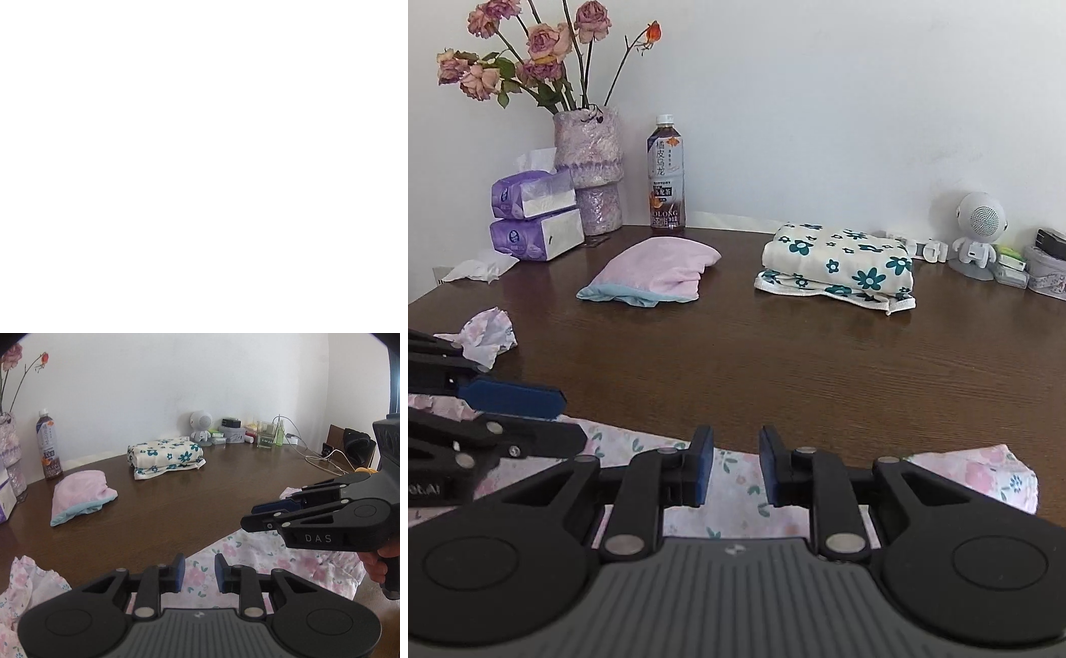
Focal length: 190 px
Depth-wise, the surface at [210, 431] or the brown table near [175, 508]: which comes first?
The brown table near [175, 508], I think.
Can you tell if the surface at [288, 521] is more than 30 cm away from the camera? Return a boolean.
false
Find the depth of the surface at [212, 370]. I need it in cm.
Estimated at 56.9 cm.
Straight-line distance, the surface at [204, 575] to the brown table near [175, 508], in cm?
Just about 14.8 cm.
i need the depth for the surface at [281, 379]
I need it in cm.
75.5 cm or so.
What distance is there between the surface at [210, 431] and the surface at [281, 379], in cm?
I get 59.5 cm.
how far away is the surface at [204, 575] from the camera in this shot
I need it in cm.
It's about 18.4 cm away.
